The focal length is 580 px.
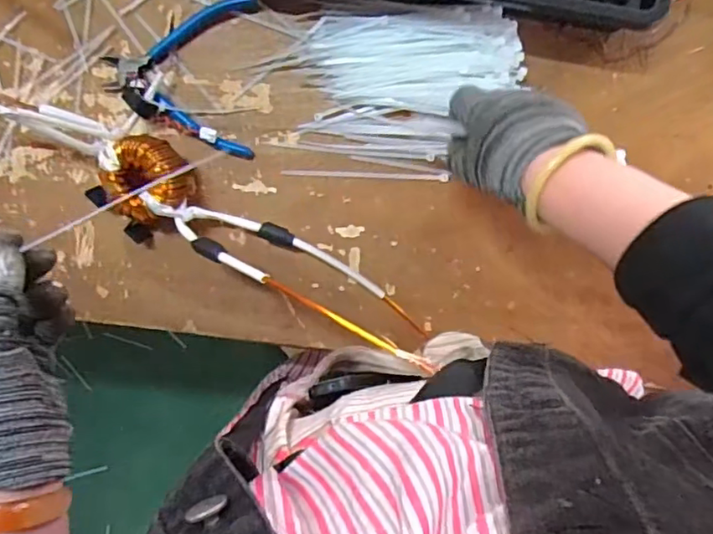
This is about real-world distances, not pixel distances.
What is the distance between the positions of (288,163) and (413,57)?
0.141 meters

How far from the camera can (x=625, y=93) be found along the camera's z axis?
0.494 m

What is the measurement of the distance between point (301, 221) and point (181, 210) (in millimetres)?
104

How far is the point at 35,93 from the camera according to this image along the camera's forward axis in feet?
1.753

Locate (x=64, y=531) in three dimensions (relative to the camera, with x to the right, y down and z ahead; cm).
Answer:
(-15.3, 13.9, 30.2)

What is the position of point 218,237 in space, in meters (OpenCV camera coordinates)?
(-0.127, -0.027, 0.531)

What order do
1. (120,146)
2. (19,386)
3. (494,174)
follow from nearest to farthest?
(19,386), (494,174), (120,146)

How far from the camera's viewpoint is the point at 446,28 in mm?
477

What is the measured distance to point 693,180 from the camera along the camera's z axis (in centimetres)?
49.5

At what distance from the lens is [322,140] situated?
1.698 feet

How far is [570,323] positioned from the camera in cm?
50.8

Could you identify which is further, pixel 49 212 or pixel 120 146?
pixel 49 212

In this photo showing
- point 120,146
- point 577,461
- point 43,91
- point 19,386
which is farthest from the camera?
point 43,91

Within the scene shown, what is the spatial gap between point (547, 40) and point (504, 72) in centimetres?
4.7

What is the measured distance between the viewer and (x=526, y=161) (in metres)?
0.373

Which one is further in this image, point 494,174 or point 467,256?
point 467,256

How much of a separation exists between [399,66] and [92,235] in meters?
0.320

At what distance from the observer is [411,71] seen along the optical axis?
48.7 centimetres

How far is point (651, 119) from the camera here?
0.494 m

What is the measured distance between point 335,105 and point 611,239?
0.268m

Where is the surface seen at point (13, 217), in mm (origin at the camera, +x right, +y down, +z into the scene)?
(-319, -46, 541)

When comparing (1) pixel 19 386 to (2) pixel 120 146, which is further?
(2) pixel 120 146
